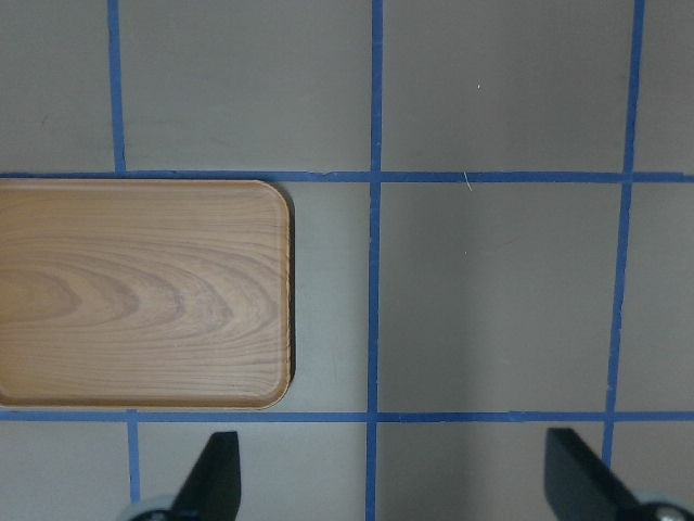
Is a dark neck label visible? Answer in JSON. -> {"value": false}
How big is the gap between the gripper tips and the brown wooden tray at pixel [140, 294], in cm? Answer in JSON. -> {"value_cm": 39.8}
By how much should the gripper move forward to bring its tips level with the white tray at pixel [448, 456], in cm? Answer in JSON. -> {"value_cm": null}
